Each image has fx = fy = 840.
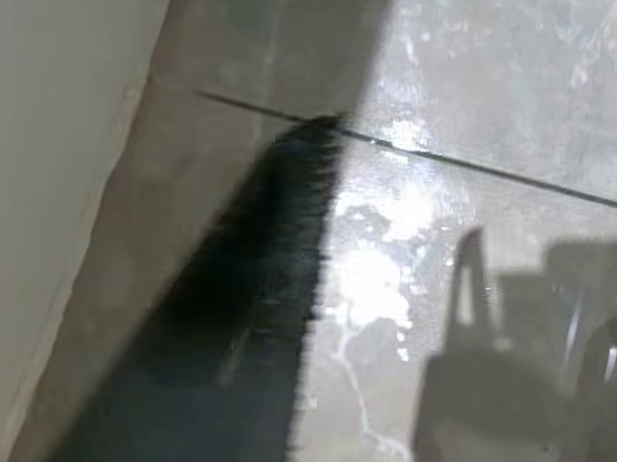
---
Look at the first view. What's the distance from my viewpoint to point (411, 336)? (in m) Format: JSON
{"value_m": 0.332}

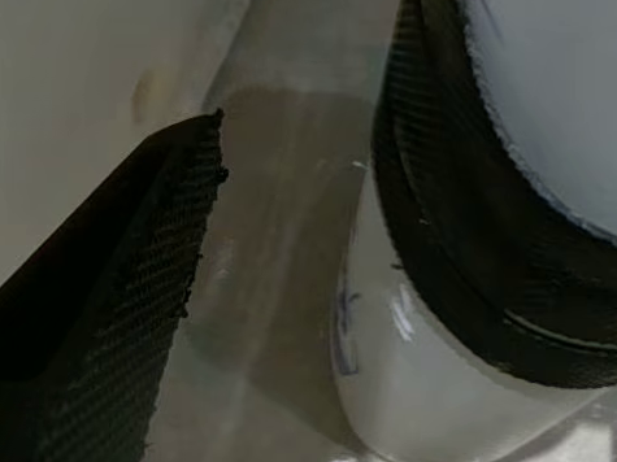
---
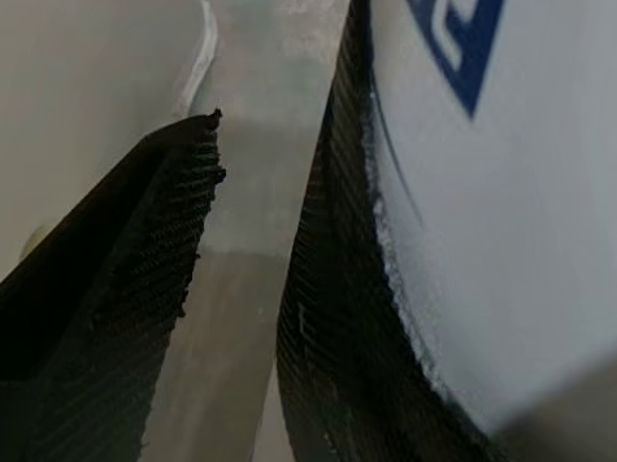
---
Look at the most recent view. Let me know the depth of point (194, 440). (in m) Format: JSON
{"value_m": 0.252}

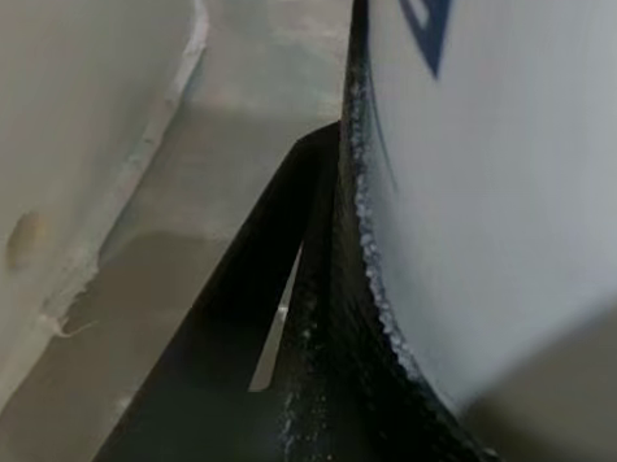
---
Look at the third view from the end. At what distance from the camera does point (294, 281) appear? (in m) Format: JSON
{"value_m": 0.278}

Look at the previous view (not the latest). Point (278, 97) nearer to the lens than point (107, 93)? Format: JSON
{"value": false}

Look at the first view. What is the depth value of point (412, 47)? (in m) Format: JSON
{"value_m": 0.343}

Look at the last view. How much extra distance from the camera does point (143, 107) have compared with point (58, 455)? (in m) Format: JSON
{"value_m": 0.054}

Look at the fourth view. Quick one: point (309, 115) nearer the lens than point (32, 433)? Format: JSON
{"value": false}

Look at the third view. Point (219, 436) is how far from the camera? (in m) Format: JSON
{"value_m": 0.253}

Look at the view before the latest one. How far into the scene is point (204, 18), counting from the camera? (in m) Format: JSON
{"value_m": 0.331}

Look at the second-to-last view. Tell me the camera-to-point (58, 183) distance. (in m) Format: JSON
{"value_m": 0.245}

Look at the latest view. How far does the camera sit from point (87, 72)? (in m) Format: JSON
{"value_m": 0.248}

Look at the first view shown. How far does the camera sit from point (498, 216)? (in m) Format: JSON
{"value_m": 0.331}

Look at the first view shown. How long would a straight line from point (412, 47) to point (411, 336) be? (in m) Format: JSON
{"value_m": 0.119}

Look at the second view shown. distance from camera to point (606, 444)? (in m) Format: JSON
{"value_m": 0.255}

